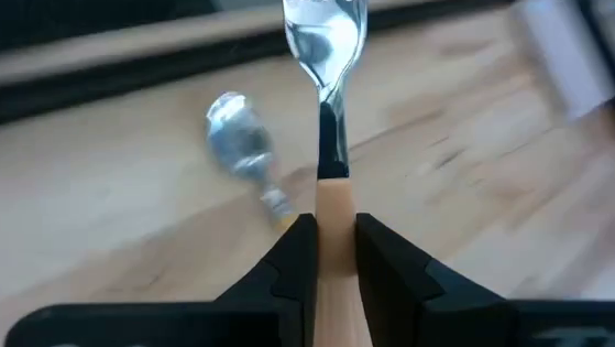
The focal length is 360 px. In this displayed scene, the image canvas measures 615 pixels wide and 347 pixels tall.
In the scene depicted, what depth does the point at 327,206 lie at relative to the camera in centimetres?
10.3

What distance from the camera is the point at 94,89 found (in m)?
0.23

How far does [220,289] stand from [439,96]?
0.964 feet

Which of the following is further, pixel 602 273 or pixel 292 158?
pixel 602 273

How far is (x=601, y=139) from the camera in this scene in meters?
0.51

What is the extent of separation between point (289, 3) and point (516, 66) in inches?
18.23

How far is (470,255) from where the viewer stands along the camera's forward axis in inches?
13.86

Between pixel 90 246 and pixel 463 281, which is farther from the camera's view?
pixel 90 246

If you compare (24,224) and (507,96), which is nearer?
(24,224)

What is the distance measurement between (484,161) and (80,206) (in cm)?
37.9

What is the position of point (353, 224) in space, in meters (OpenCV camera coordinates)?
(0.013, 0.015, 0.105)

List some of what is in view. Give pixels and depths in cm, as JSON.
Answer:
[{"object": "fork", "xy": [324, 33], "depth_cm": 10.1}]

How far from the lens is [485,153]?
0.40 metres

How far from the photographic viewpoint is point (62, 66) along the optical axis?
0.22 meters

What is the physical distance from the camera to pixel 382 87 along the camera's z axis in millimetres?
351

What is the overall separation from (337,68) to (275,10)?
0.780 ft

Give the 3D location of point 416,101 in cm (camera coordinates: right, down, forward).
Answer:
(11.2, -7.3, 36.6)

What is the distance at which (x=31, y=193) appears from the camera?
0.21 m
